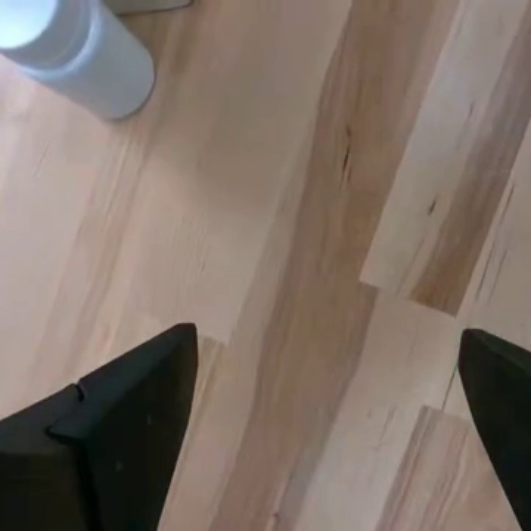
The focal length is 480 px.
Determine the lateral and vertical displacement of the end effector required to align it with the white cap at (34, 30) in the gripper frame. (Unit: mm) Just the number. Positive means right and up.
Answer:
(-95, 76)
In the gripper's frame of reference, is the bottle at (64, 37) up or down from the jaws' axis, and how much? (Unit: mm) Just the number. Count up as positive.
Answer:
75
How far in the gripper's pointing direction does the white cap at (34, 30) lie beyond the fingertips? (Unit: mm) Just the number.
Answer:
76
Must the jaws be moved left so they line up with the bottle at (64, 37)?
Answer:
Yes.
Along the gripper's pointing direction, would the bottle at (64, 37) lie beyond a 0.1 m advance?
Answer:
No.
